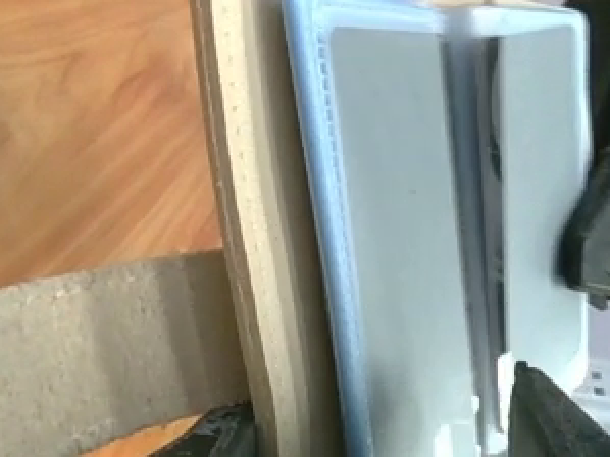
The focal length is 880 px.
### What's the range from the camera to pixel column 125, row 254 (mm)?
It's about 426 mm away.

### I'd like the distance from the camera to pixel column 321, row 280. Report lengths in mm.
Approximately 128 mm.

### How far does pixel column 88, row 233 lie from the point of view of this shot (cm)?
Estimated at 39.8 cm.

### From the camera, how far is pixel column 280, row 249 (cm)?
Depth: 12.0 cm.

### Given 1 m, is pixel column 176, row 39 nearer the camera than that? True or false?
true

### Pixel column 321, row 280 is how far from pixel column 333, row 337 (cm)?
I get 0.8 cm.

